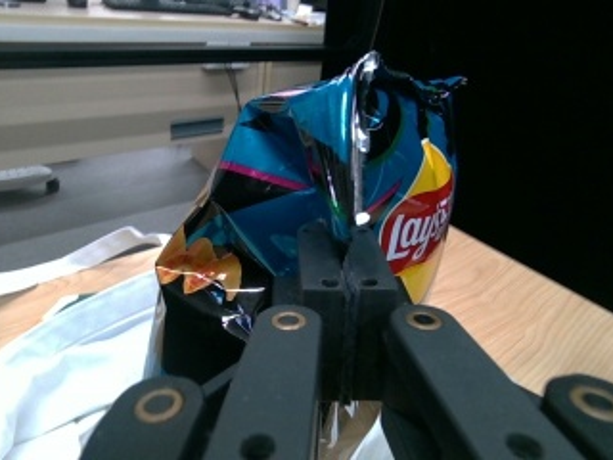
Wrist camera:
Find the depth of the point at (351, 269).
8.9 cm.

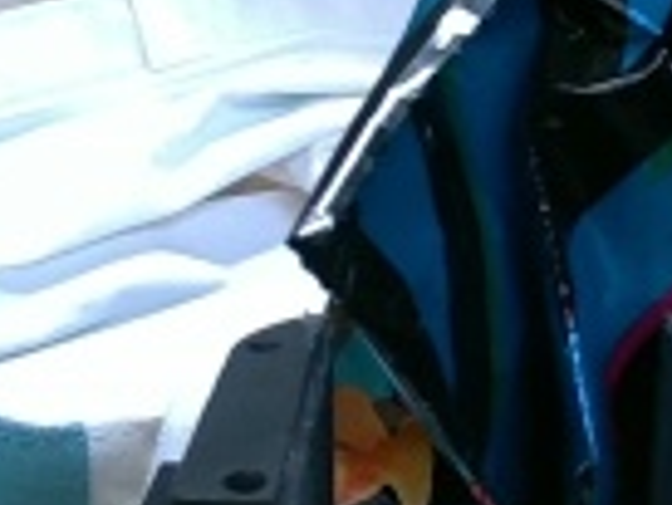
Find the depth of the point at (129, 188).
35.6 cm.

